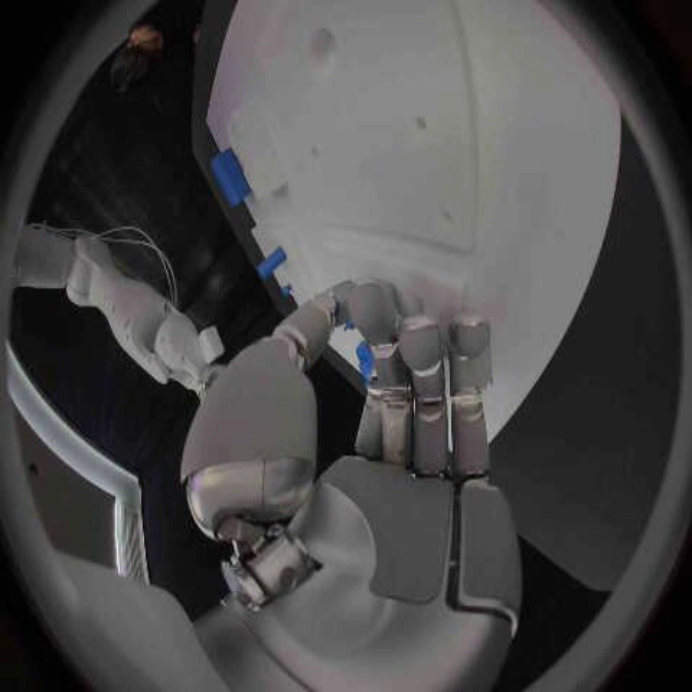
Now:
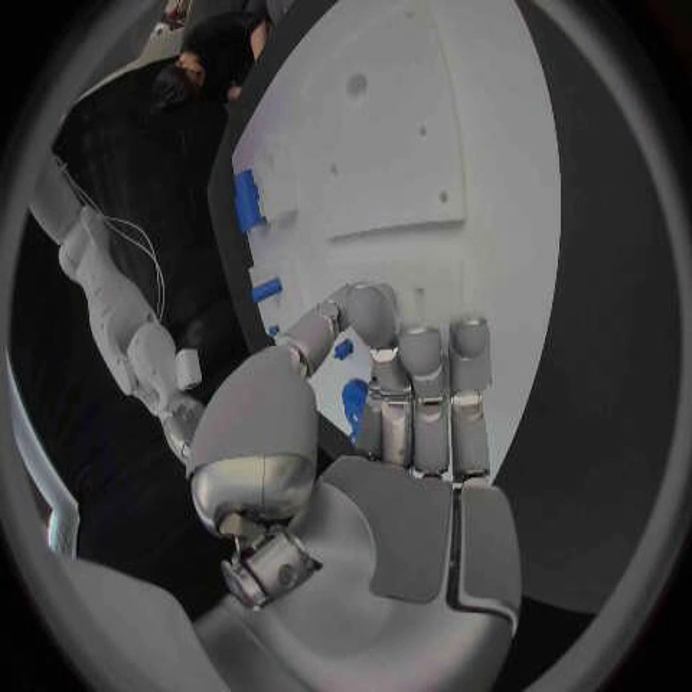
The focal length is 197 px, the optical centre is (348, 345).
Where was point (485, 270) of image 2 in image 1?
[493, 297]
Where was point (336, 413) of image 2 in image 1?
[354, 362]
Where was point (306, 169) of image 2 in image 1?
[285, 144]
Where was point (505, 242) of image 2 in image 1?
[521, 279]
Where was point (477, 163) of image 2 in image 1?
[500, 174]
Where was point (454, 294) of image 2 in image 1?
[458, 310]
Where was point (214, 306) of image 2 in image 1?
[226, 254]
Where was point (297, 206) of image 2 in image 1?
[285, 178]
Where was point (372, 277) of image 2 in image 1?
[373, 270]
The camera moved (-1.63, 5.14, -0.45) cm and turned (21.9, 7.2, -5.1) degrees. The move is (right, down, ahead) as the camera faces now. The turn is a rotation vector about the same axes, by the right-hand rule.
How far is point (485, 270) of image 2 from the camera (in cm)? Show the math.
Same point in image 1: (493, 297)
Lens distortion: too large to triangulate
Depth ≈ 8.9 cm
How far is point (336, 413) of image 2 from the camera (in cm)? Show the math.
Same point in image 1: (354, 362)
Lens distortion: too large to triangulate
Depth ≈ 29.0 cm
